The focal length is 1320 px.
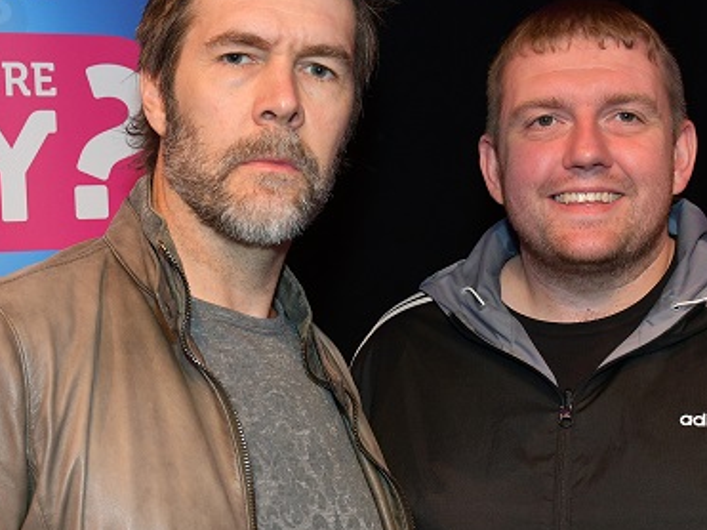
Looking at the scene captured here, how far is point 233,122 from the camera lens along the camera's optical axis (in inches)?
77.4

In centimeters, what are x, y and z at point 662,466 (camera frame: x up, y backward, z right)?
(-33, -214, 50)

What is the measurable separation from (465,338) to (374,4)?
0.61 meters

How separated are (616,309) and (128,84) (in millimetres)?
1168

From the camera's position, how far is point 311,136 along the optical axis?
79.0 inches

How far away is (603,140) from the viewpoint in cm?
230

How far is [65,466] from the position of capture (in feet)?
5.45

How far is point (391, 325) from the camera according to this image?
2.54 metres

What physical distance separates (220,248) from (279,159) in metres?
0.16

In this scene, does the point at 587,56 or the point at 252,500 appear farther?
the point at 587,56

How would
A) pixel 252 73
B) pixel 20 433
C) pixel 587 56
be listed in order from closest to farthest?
pixel 20 433
pixel 252 73
pixel 587 56

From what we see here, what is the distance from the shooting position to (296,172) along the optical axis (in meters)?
1.97

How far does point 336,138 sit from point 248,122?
0.16 metres

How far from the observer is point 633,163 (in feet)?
7.54

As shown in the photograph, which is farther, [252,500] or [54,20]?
[54,20]

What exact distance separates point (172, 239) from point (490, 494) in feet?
2.30

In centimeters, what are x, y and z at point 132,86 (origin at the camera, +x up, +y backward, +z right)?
(39, -285, -48)

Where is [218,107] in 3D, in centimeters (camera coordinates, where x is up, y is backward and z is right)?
(24, -197, -20)

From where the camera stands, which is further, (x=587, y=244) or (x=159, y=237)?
(x=587, y=244)

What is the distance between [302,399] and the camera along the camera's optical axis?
1.98 m

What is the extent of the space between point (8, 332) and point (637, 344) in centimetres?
106

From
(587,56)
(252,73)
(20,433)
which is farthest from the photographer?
(587,56)

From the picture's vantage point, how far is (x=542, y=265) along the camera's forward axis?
7.66 feet
